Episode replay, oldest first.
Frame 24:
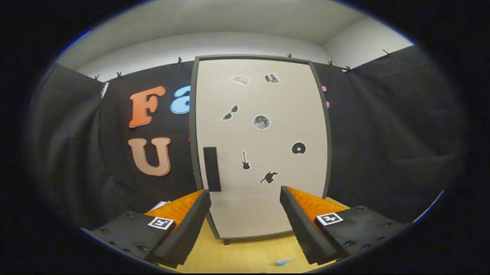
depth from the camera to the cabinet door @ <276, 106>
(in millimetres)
415 mm
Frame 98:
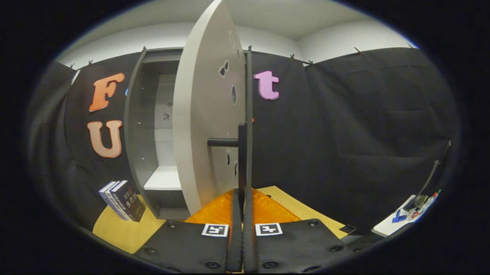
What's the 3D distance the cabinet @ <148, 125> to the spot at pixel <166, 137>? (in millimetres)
132 mm
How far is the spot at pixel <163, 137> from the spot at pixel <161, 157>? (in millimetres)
124 mm
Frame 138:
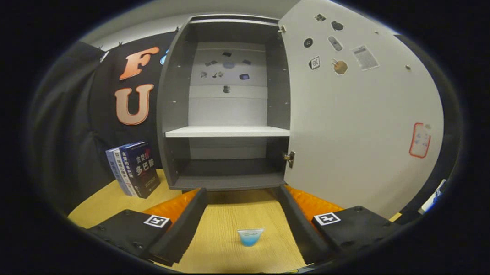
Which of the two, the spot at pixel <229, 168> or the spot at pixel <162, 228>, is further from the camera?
The spot at pixel <229, 168>
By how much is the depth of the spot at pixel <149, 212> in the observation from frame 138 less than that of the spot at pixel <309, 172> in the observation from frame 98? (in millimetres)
1141 mm
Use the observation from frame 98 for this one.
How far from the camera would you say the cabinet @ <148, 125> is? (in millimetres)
573 mm
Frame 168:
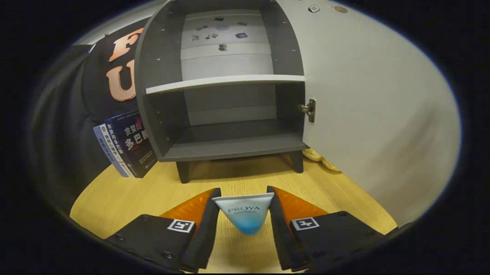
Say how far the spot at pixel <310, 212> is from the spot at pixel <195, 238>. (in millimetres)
82 mm
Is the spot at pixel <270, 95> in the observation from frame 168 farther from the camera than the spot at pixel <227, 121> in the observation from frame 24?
Yes
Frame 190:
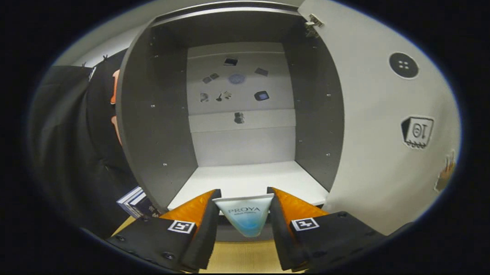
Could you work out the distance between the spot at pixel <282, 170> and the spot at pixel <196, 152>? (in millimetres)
309 mm
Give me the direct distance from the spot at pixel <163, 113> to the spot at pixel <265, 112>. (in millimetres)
325 mm
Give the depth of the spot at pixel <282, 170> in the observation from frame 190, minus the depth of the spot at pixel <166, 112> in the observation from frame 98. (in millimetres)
-212 mm
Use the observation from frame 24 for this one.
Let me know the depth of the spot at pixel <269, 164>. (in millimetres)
404 mm
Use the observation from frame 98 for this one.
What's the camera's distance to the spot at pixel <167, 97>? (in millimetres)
672 mm
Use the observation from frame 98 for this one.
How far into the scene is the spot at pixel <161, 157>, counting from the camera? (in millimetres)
681 mm
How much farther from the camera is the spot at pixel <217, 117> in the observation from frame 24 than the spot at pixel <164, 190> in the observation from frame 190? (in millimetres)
108 mm
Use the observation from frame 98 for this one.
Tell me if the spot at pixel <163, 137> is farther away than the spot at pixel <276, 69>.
No
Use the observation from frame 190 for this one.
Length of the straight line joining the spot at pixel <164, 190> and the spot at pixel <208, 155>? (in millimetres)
259 mm
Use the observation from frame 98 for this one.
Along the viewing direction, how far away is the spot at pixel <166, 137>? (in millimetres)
684 mm
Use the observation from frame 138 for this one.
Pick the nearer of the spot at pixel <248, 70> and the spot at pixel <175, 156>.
The spot at pixel <175, 156>
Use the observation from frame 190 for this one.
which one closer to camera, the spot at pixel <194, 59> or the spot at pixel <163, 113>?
The spot at pixel <163, 113>
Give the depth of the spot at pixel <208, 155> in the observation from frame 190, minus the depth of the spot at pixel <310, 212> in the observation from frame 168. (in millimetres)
439 mm
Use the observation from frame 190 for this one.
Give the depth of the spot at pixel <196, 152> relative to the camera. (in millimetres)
524 mm
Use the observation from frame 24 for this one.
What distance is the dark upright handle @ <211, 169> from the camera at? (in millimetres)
369 mm
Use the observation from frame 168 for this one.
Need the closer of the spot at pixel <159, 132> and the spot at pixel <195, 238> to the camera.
The spot at pixel <195, 238>
